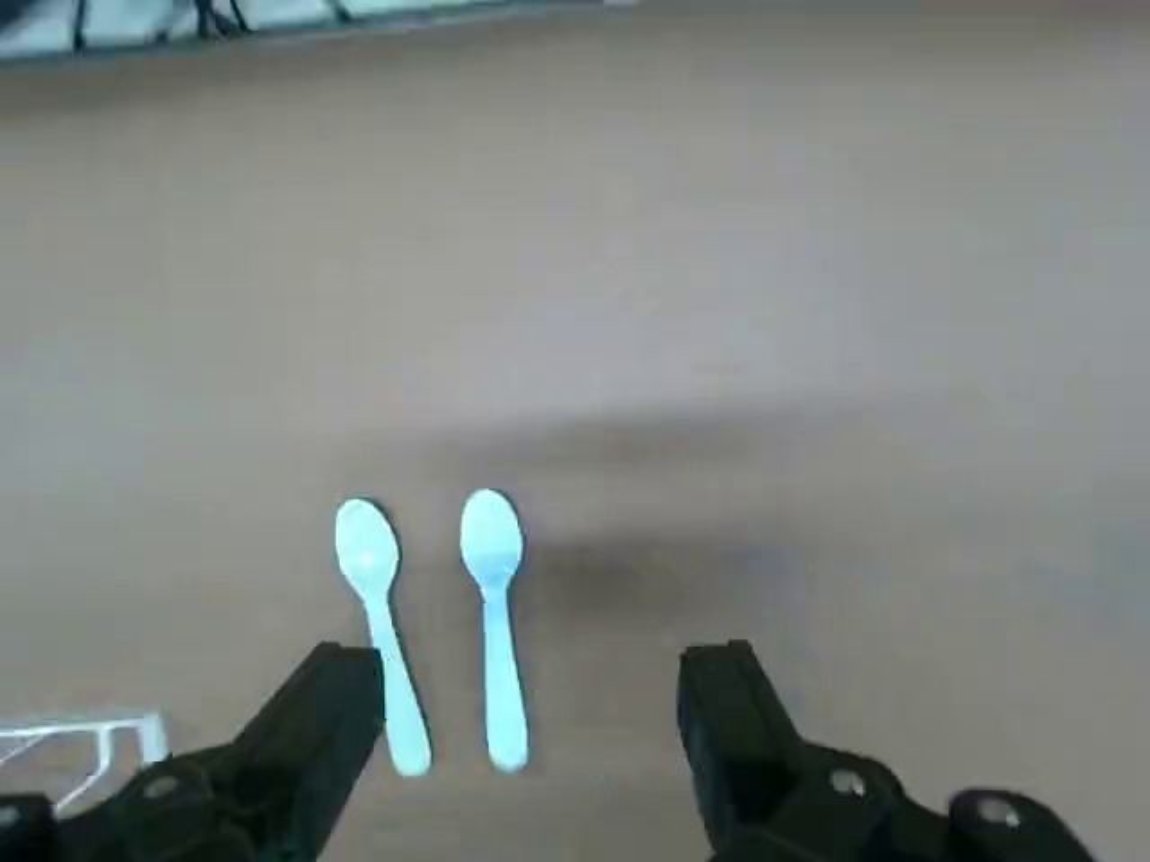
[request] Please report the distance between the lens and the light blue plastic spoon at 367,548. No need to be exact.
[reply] The camera is separated from the light blue plastic spoon at 367,548 by 0.38 m.
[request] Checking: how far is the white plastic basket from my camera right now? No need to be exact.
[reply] The white plastic basket is at a depth of 0.40 m.
